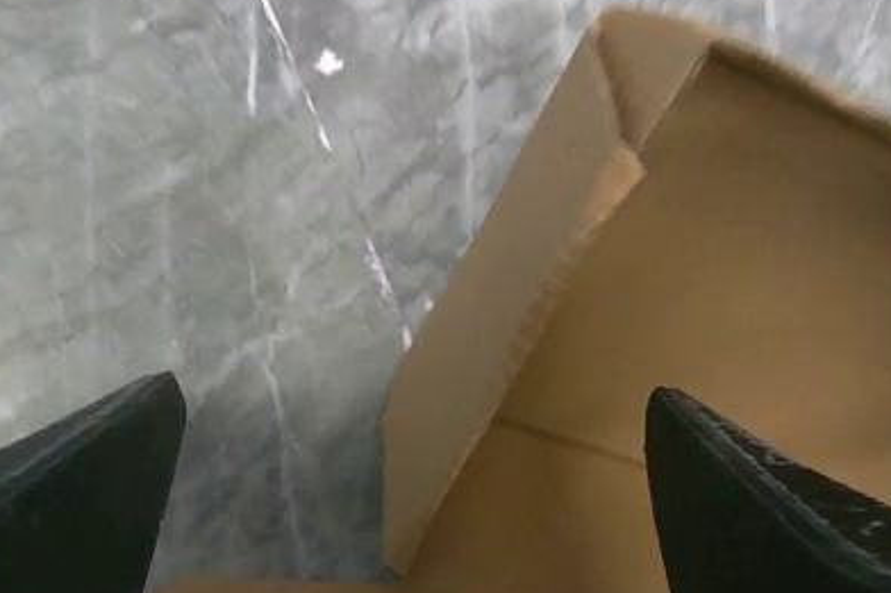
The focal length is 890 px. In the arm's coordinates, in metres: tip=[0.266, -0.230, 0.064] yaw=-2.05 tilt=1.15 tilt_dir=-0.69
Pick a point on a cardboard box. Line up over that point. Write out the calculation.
Cardboard box: pixel (708, 226)
Where the gripper would land: (322, 426)
Gap right in the image ≈ 0.061 m
Gap up in the image ≈ 0.039 m
Image right, in the arm's axes = (cos(yaw), sin(yaw)) = (cos(-2.05), sin(-2.05)) = (-0.461, -0.887)
Image up, in the arm's axes = (-sin(yaw), cos(yaw)) = (0.887, -0.461)
Move = gap right × image right + gap up × image up = 0.061 × (-0.461, -0.887) + 0.039 × (0.887, -0.461) = (0.006, -0.072) m
Target = tip + move = (0.266, -0.230) + (0.006, -0.072) = (0.272, -0.302) m
Length of the move = √(0.006² + (-0.072)²) = 0.072 m
Lined up before the move (within 0.02 m)? 0.072 ≥ 0.02, so no
